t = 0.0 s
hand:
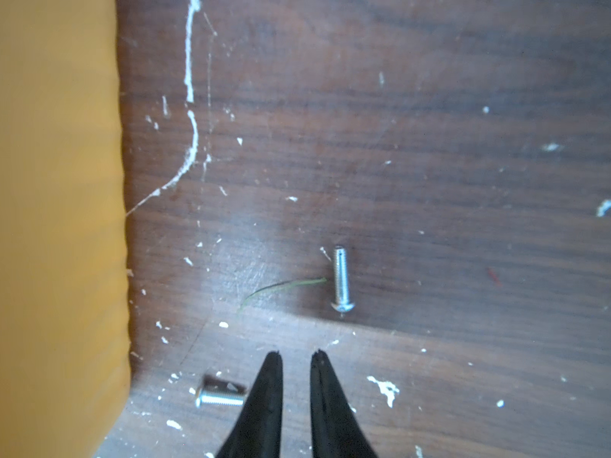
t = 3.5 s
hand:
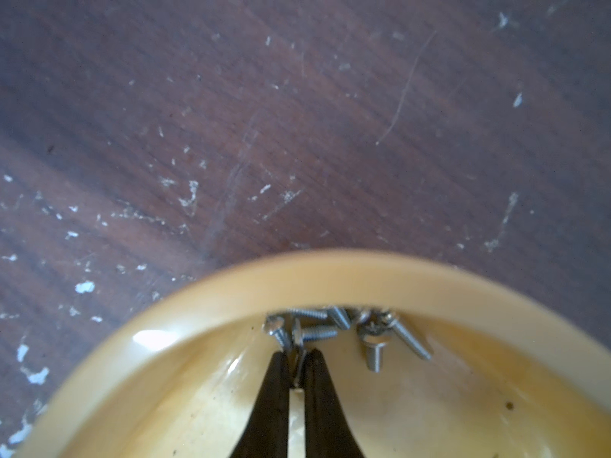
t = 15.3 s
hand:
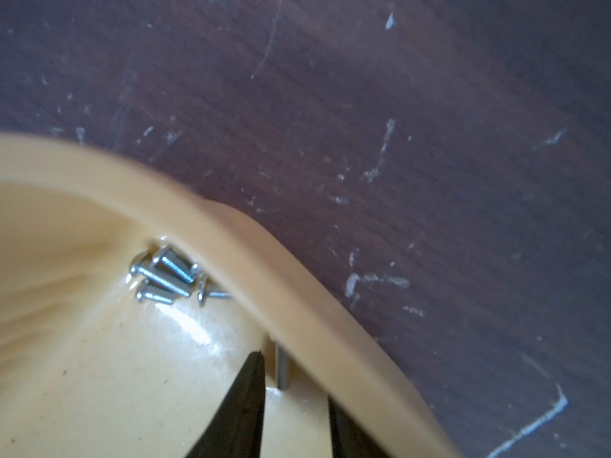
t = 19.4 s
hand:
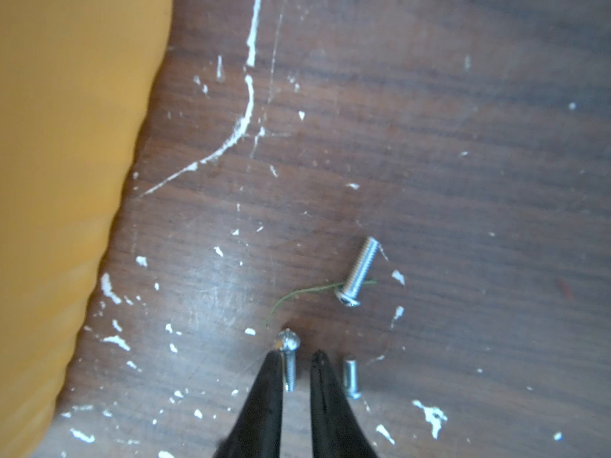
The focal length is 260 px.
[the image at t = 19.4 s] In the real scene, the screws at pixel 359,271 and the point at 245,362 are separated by 5.8cm, point to point.
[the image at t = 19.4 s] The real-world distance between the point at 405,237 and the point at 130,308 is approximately 10.8cm.
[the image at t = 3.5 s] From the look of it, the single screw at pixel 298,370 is 9.7cm from the camera.
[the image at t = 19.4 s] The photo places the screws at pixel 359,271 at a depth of 9.1cm.
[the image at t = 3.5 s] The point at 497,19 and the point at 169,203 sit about 13.1cm from each other.
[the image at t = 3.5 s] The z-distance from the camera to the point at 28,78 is 9.0cm.
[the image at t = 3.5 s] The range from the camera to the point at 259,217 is 9.5cm.
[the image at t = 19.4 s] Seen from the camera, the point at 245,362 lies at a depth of 10.3cm.
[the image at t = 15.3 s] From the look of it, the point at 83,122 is 9.2cm from the camera.
